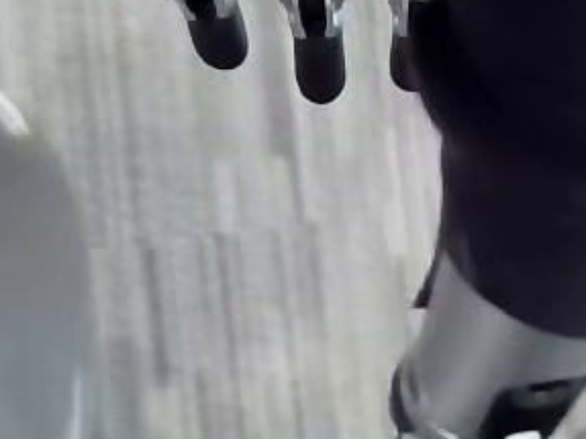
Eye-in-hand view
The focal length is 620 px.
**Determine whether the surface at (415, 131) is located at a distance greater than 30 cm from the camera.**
yep

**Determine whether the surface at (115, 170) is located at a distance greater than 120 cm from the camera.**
nope

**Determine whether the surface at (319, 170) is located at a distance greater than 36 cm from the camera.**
yep

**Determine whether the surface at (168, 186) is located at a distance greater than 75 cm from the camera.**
nope

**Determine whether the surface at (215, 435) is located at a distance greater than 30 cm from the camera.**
yep

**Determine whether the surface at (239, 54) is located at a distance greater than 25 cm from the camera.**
nope

